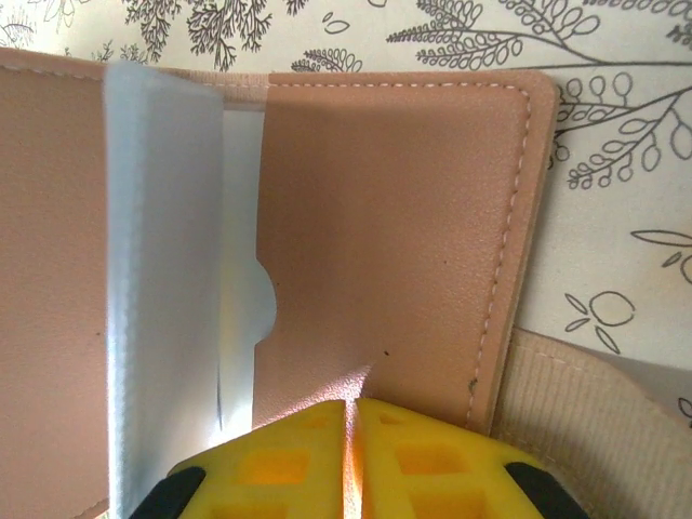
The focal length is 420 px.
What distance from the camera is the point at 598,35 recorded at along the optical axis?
6.2 centimetres

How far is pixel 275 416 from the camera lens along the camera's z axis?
106 millimetres

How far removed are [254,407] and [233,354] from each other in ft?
0.05

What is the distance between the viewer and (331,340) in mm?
92

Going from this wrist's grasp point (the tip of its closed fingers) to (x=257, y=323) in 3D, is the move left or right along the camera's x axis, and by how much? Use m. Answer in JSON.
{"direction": "left", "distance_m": 0.023}

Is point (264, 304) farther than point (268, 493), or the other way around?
point (264, 304)

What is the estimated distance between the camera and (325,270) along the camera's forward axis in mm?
91

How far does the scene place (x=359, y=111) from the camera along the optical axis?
8.2 centimetres

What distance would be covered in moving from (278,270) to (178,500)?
0.05m

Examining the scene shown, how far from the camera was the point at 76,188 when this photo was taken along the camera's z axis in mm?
88

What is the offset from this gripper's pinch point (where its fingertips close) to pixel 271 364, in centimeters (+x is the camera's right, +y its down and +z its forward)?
(-2.0, -1.0, 1.0)

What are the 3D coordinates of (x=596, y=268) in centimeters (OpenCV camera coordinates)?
(3.9, 0.1, 6.6)

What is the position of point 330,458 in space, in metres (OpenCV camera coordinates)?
(-0.003, 0.031, 0.066)

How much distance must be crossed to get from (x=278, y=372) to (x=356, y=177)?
51mm

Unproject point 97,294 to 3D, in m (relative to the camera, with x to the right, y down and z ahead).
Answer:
(-0.056, 0.008, 0.093)

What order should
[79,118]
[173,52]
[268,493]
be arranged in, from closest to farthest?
1. [268,493]
2. [79,118]
3. [173,52]

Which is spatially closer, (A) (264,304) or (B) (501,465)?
(B) (501,465)

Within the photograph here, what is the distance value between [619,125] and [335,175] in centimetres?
4.9

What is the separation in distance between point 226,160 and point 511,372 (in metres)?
0.07

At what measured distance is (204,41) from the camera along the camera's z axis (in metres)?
0.11

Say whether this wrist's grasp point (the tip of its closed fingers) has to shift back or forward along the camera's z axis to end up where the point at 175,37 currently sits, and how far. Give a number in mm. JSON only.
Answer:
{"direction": "forward", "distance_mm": 27}

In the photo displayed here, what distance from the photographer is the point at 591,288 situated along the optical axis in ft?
0.22

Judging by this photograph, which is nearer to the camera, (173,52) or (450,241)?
(450,241)

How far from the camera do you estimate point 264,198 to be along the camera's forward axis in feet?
0.32

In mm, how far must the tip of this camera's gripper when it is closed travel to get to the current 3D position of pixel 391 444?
25

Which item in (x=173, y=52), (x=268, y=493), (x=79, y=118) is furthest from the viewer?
(x=173, y=52)

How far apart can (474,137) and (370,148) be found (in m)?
0.02
